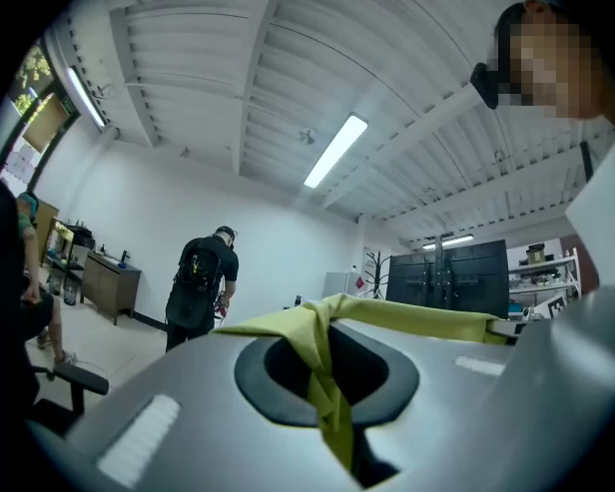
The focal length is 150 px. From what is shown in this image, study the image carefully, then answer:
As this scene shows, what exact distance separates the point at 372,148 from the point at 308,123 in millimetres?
828

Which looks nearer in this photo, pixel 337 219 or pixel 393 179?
pixel 393 179

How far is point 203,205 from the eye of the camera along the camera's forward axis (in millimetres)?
2008

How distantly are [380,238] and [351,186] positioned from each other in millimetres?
1612

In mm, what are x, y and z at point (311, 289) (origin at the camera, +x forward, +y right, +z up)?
(2477, 73, -741)

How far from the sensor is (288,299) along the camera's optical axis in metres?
2.298

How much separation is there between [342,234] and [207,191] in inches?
99.64

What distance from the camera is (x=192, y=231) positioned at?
1899 mm

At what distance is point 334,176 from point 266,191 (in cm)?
117.6

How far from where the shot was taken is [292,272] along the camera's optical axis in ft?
7.854

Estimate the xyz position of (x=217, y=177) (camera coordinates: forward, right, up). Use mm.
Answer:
(2148, -1492, 1122)

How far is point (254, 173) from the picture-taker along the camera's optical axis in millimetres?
2412

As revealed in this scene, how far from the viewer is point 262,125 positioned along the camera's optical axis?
5.072 feet

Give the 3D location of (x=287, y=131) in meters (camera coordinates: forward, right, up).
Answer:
(1.597, -0.269, 1.430)

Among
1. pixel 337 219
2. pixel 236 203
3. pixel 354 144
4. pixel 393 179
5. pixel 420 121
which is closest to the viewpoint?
pixel 420 121

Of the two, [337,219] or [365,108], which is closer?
[365,108]

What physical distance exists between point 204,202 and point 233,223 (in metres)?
0.574

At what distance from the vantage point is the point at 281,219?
8.100 ft

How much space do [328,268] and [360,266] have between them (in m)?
0.625

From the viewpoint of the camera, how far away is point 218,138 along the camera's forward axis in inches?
68.57

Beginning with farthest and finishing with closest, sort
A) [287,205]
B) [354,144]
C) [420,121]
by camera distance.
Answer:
1. [287,205]
2. [354,144]
3. [420,121]

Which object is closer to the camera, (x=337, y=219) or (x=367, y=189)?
(x=367, y=189)

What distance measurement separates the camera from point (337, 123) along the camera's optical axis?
136.4cm
